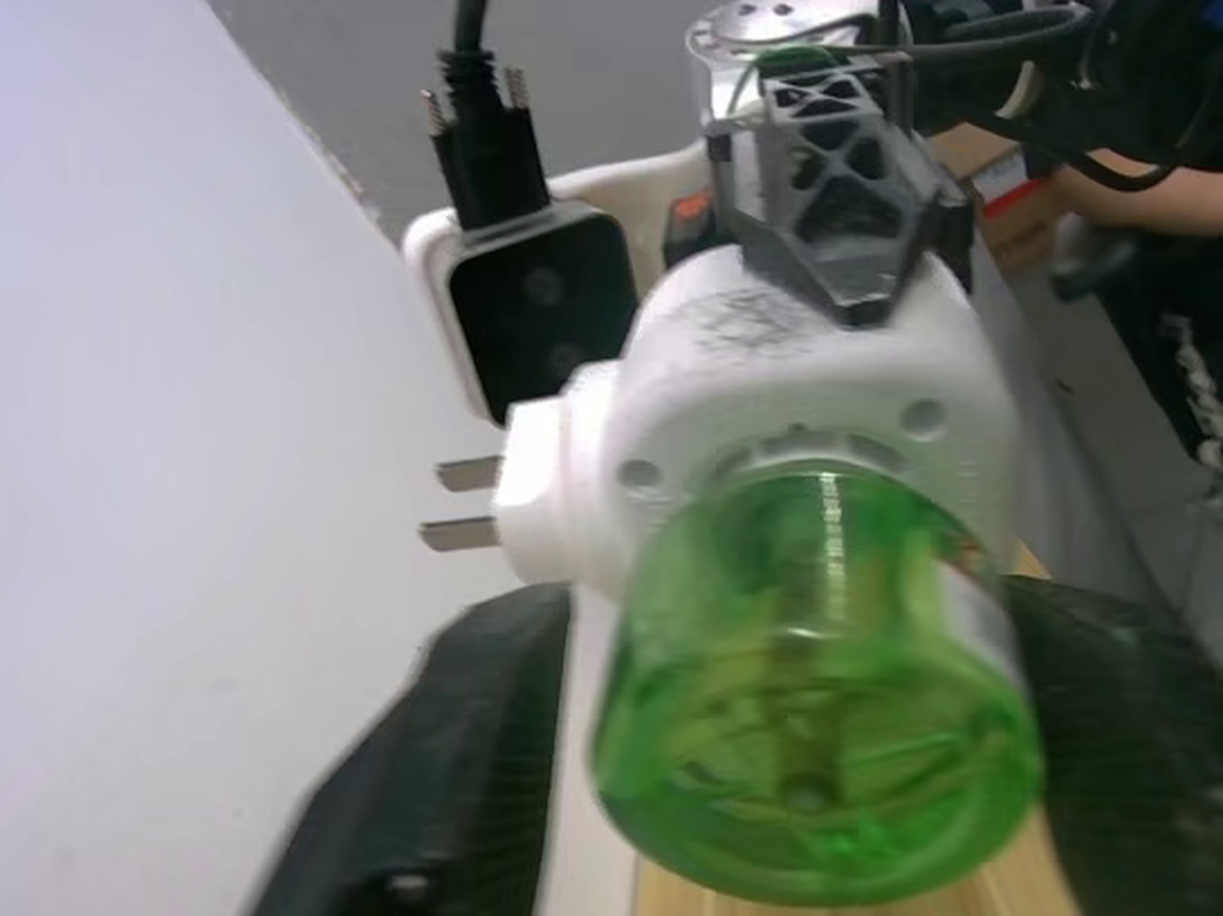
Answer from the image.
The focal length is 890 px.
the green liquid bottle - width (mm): 36
